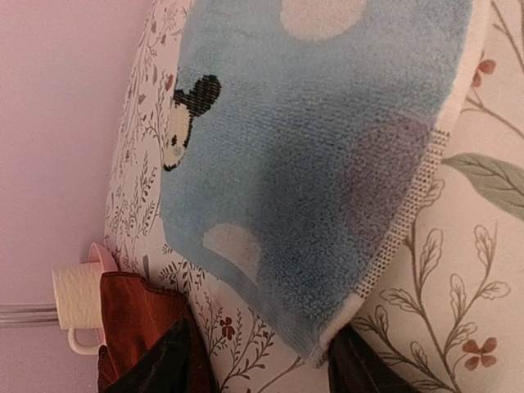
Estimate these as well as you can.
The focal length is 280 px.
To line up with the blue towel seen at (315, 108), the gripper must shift right.
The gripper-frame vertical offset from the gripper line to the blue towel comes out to 7 cm up.
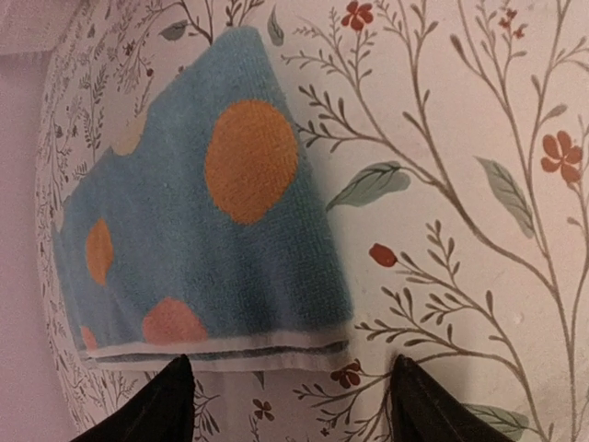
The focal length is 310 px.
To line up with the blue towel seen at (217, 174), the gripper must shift left.
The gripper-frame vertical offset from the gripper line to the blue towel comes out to 5 cm up.
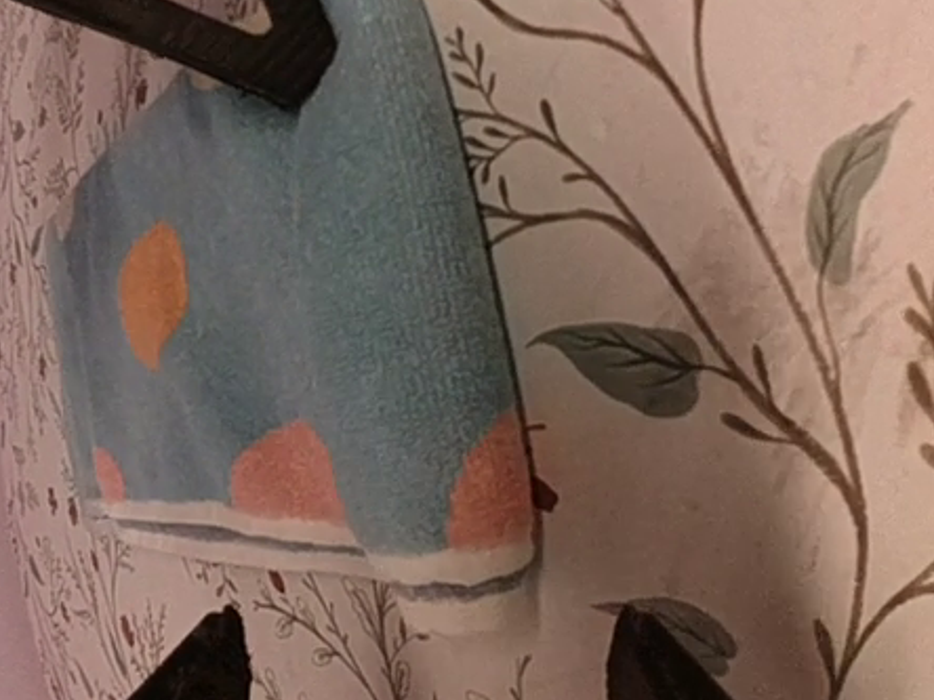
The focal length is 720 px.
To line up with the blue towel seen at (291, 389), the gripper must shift left.
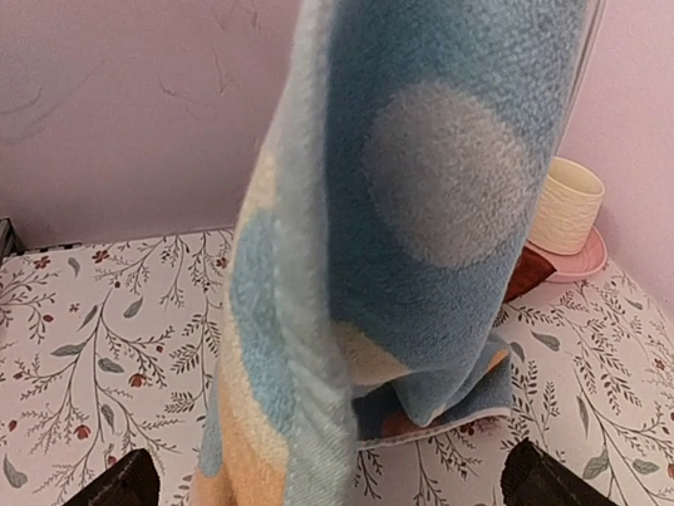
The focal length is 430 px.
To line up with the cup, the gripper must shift right.
